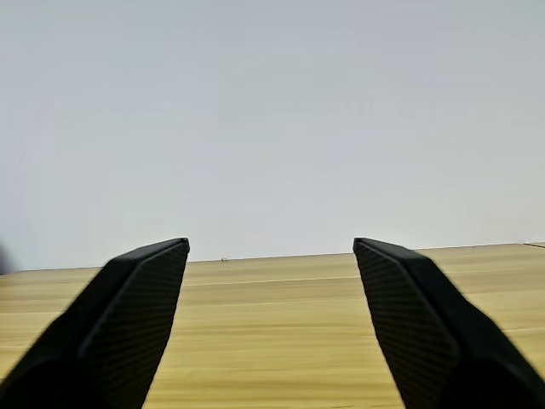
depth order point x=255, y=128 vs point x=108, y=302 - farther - Point x=255, y=128.
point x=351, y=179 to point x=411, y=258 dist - 0.599 m.
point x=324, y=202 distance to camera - 0.654 m.
